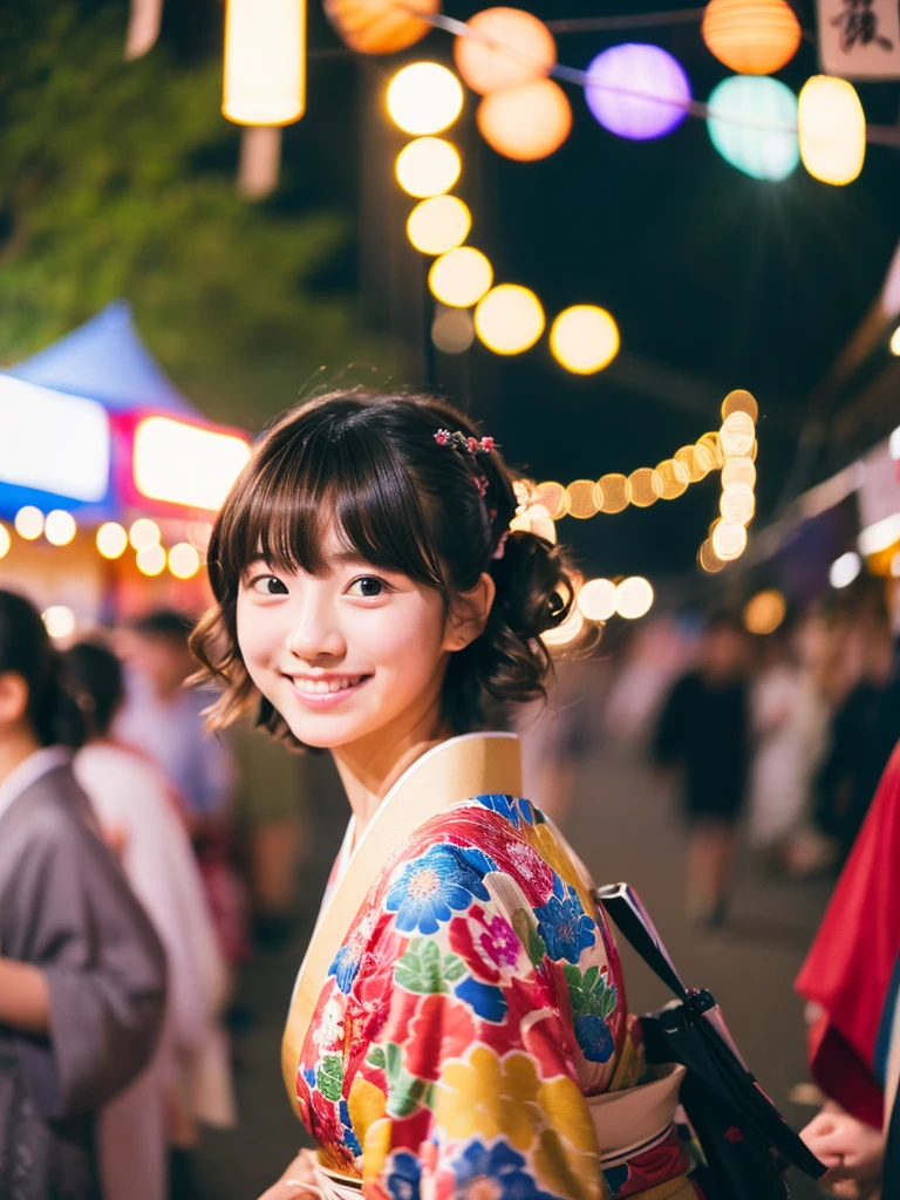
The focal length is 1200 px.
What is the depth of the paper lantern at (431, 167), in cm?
425.4
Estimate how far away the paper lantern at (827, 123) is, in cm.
289.1
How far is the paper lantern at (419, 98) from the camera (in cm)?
388.1
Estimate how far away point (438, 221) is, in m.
4.367
